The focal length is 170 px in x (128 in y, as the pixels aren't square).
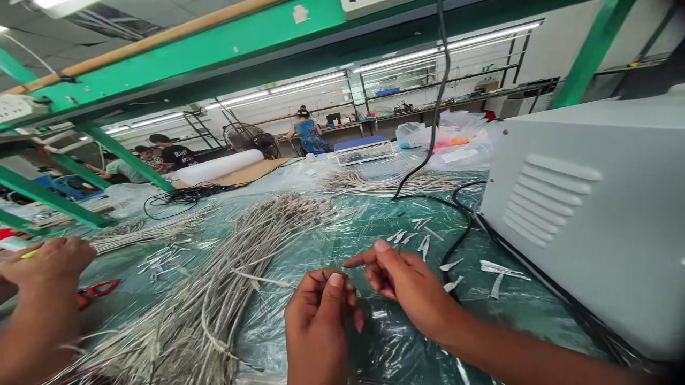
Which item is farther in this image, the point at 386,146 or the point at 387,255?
the point at 386,146

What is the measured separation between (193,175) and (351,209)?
3.807ft

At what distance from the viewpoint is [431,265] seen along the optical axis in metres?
0.28

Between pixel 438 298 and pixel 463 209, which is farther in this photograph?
pixel 463 209

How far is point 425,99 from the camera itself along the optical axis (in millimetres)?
2762

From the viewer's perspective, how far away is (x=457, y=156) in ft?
2.07

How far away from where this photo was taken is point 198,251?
18.39 inches

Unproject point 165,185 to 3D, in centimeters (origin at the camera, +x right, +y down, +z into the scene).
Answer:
(-108.6, -6.8, 102.1)

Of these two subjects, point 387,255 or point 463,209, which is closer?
point 387,255

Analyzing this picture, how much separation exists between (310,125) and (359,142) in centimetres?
176.4

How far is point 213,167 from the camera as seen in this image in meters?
1.13

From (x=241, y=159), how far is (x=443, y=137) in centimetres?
127.2

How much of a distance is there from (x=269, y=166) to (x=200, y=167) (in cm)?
43.2

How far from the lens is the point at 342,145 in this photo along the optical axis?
0.92 meters

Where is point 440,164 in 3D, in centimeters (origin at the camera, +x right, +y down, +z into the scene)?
(34.9, -14.5, 62.2)

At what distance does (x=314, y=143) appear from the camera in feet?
8.35

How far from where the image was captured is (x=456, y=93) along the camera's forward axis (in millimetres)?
2807

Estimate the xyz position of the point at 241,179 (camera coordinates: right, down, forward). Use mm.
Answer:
(-625, -117, 1011)

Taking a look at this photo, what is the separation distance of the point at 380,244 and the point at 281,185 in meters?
0.72

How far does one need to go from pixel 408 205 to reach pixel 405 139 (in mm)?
587

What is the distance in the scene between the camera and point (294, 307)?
0.549 feet

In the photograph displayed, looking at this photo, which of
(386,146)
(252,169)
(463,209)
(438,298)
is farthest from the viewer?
(252,169)

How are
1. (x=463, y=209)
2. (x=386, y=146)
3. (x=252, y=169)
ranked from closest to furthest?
(x=463, y=209) → (x=386, y=146) → (x=252, y=169)
